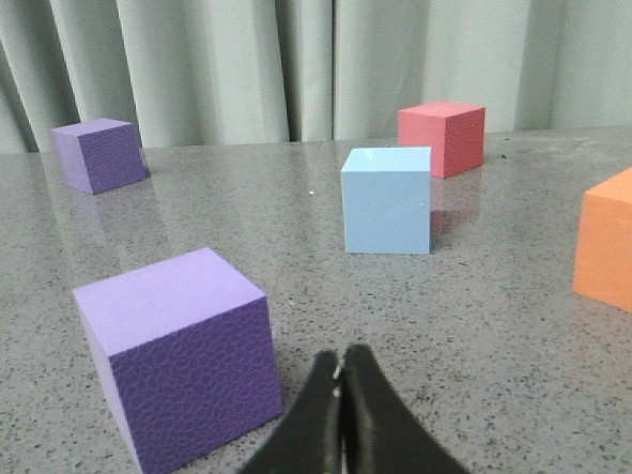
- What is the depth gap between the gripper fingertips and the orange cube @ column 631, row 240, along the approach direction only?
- Still 6 inches.
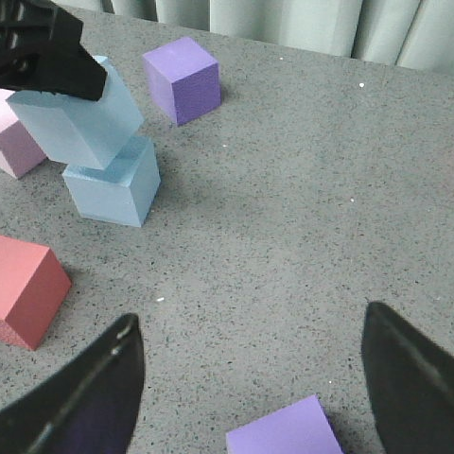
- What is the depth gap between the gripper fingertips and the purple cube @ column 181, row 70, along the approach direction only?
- Still 16 inches.
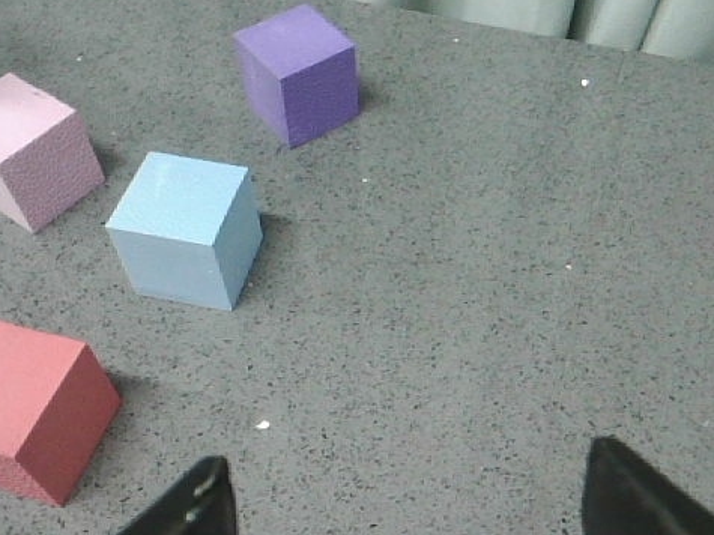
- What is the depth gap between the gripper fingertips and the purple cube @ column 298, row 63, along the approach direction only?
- Still 16 inches.
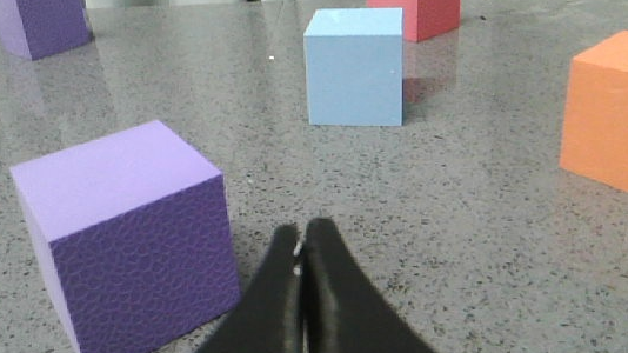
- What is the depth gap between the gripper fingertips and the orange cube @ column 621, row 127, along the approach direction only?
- Still 6 inches.
